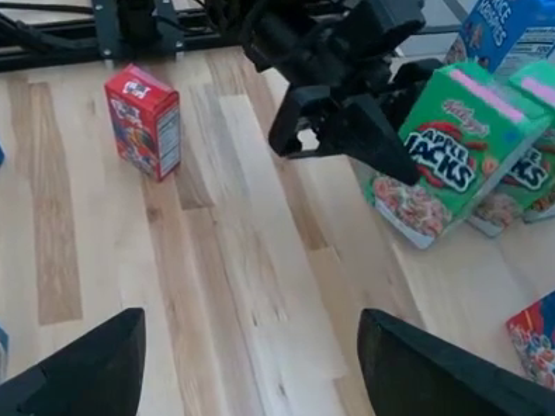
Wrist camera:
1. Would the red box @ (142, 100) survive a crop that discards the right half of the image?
yes
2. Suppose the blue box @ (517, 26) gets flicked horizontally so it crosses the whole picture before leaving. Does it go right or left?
left
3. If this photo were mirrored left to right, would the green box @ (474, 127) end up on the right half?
no
